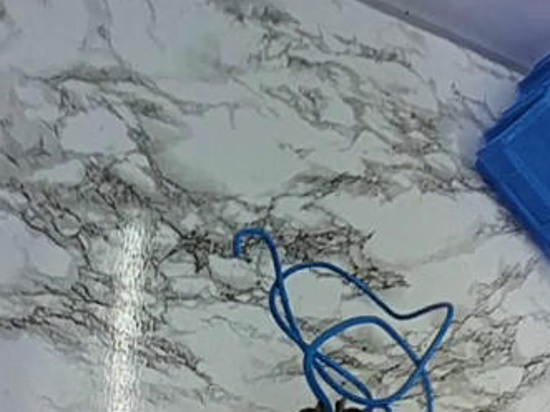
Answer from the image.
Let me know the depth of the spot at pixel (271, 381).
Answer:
40.1 centimetres
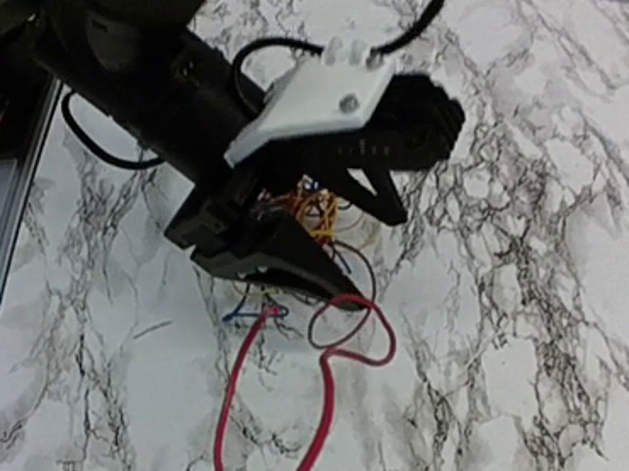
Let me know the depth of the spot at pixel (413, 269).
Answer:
41.5 centimetres
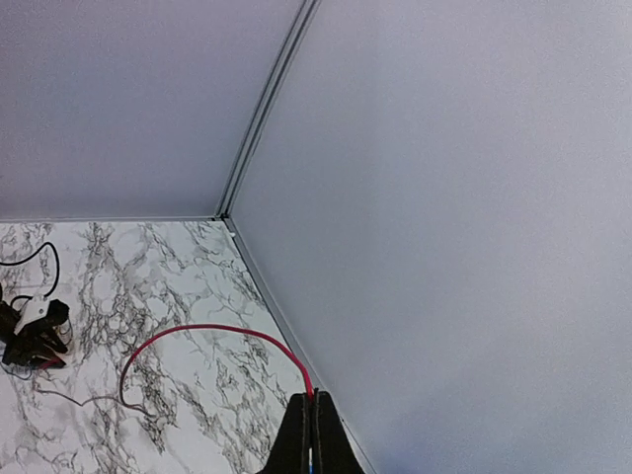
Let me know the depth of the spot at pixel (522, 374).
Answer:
35.2 centimetres
